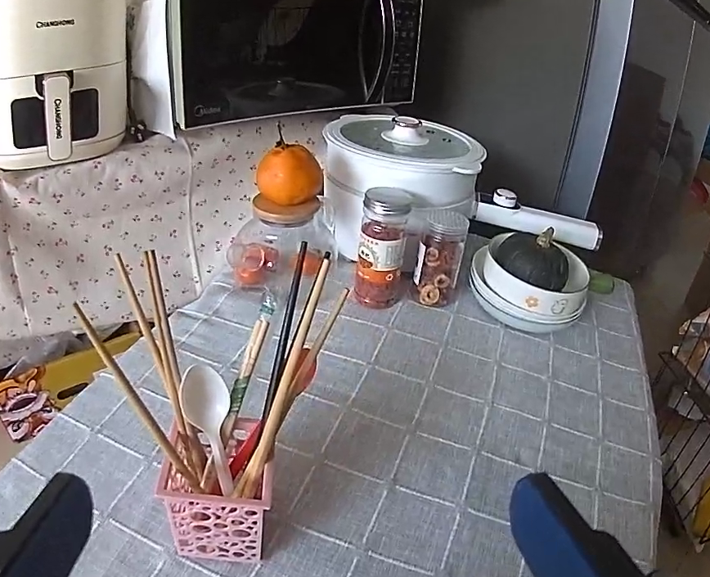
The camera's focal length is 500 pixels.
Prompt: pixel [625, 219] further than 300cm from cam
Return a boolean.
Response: false

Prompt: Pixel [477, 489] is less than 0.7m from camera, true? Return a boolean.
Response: true

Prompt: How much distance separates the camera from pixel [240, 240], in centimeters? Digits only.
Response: 61.4

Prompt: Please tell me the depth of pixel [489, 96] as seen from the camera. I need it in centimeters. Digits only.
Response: 94.9

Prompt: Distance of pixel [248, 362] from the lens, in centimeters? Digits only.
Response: 34.6

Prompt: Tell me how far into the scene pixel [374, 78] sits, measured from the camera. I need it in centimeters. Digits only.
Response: 81.0

